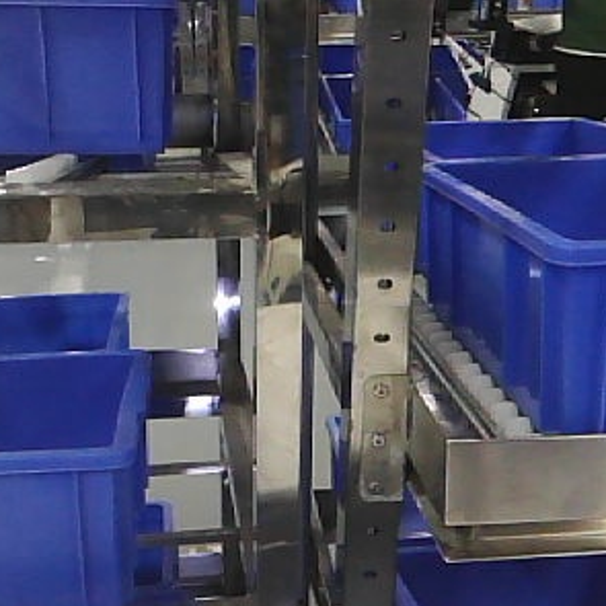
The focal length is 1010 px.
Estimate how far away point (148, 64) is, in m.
1.130
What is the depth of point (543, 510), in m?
0.772
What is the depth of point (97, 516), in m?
0.860
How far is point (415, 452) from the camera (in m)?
0.895
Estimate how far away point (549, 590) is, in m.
1.413
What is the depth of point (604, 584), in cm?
142.9
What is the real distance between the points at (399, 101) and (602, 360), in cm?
24.8
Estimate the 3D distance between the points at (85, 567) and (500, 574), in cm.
69.3
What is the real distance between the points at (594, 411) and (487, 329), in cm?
20.4
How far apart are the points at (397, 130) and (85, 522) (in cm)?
41.5
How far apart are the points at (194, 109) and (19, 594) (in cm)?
81.8
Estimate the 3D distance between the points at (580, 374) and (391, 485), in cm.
22.1
